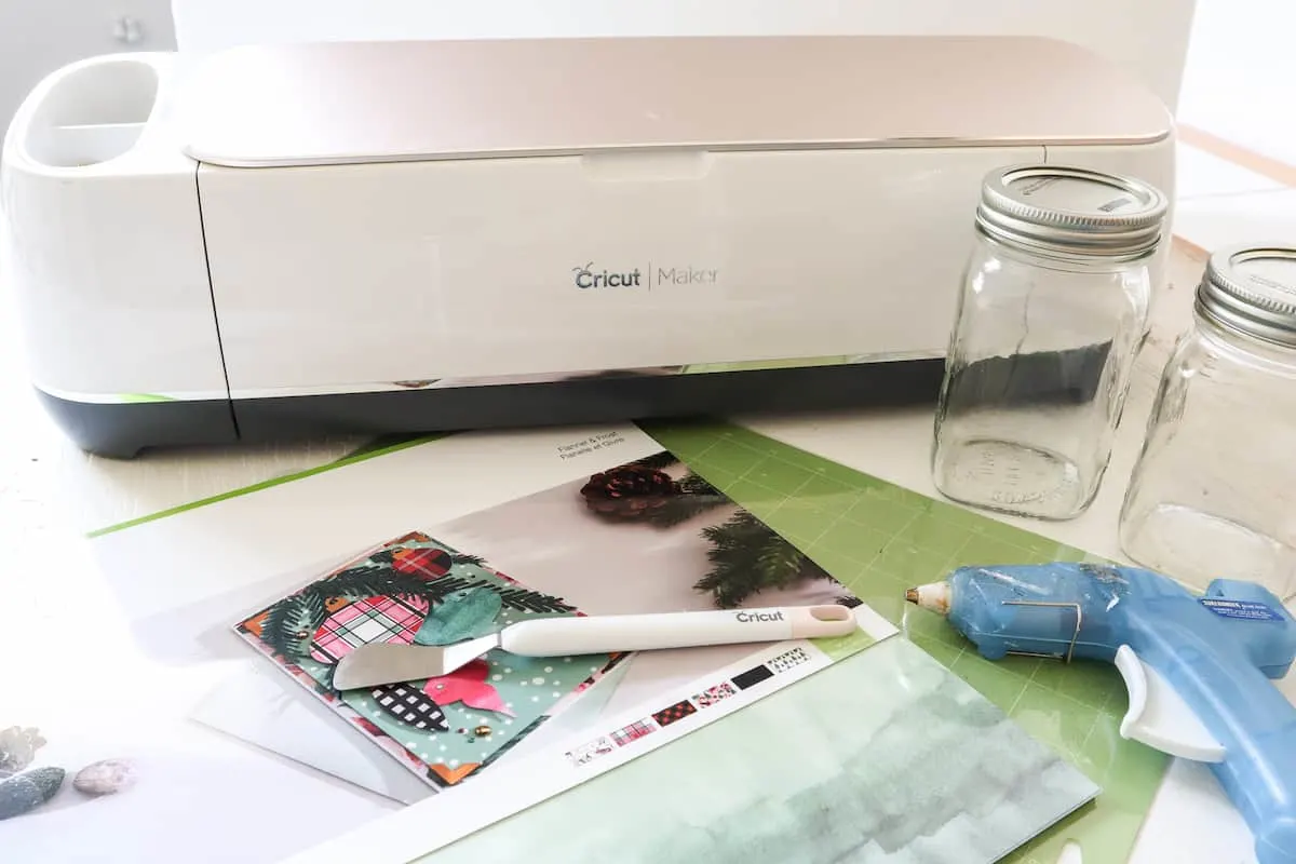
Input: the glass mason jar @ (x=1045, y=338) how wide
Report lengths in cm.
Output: 8.5 cm
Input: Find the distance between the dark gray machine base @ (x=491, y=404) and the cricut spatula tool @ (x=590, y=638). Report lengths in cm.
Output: 16.6 cm
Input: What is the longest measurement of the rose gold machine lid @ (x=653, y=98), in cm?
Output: 45.5 cm
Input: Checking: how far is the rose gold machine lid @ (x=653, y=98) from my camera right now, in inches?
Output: 29.7 in
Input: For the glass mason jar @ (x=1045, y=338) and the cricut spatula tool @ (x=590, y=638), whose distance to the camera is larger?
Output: the glass mason jar
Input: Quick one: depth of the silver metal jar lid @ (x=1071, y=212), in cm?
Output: 68.0 cm
